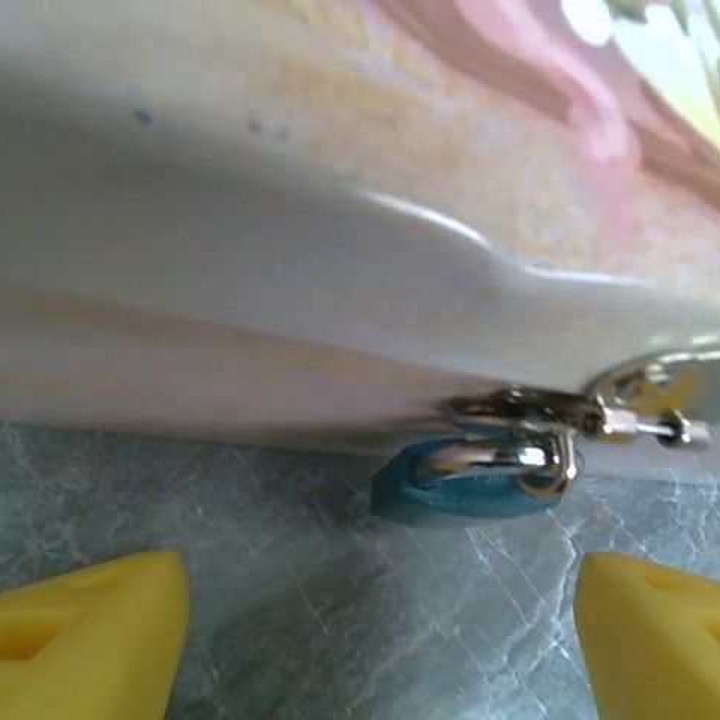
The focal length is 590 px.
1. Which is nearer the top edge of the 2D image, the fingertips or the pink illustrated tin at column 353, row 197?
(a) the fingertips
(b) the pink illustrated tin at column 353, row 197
(b)
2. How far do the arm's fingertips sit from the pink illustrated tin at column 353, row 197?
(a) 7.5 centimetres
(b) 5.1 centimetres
(a)
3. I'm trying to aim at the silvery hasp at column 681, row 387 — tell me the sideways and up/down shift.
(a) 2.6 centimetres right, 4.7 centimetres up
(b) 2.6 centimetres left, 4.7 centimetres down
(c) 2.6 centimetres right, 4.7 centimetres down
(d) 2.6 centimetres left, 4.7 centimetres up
(a)
